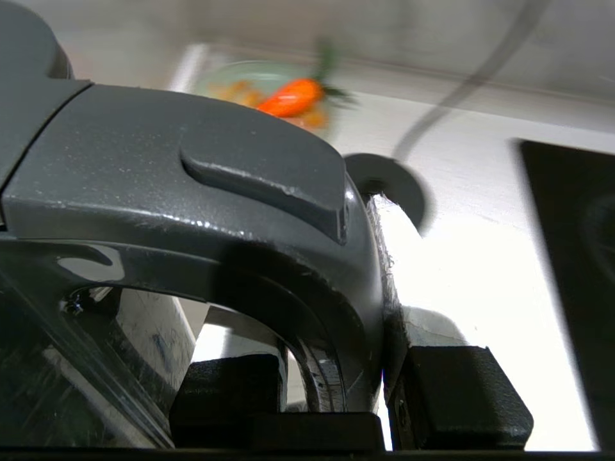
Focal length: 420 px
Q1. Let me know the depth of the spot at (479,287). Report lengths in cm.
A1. 46.5 cm

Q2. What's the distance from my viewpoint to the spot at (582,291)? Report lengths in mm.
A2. 475 mm

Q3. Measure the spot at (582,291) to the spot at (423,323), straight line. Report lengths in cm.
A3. 48.4 cm

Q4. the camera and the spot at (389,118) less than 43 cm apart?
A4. nope

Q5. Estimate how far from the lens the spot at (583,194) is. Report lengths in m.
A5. 0.570 m

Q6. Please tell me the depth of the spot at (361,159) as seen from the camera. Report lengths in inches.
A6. 21.9 in

